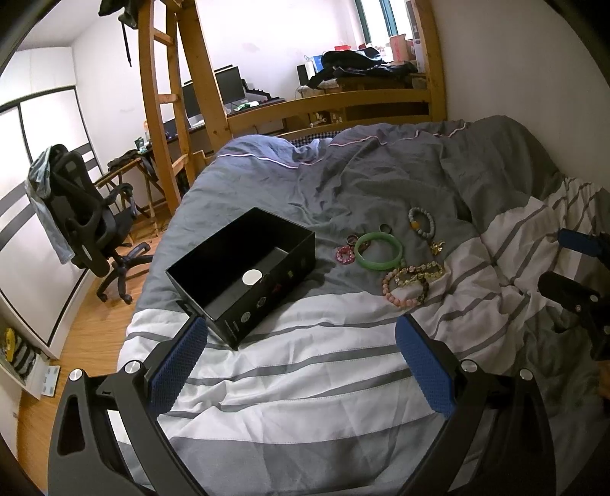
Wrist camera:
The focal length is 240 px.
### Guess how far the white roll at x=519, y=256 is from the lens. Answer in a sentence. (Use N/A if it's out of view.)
N/A

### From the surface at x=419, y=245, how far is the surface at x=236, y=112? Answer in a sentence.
The distance from the surface at x=419, y=245 to the surface at x=236, y=112 is 168.0 cm.

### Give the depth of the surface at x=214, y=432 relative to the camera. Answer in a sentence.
The distance between the lens and the surface at x=214, y=432 is 15.7 cm.

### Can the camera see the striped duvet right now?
yep

